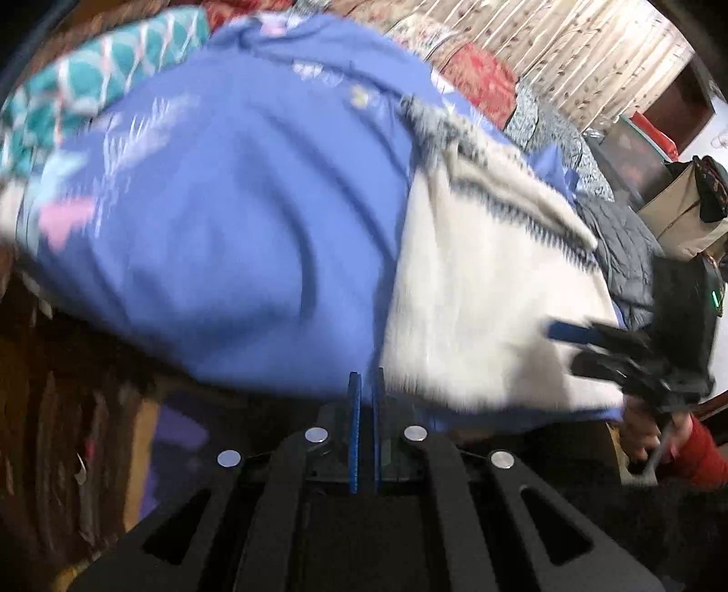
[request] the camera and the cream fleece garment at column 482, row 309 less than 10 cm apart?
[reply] No.
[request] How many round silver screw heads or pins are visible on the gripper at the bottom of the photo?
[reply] Four
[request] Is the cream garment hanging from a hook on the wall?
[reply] No, it's lying on the bed.
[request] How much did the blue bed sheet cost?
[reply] The photo can't tell us that.
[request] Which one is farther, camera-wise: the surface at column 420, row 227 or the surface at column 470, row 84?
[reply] I'd go with the surface at column 470, row 84.
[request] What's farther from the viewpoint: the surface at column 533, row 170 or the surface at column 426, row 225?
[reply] The surface at column 533, row 170 is more distant.
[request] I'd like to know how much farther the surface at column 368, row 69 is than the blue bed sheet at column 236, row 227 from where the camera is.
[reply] It's 22.3 cm deeper.
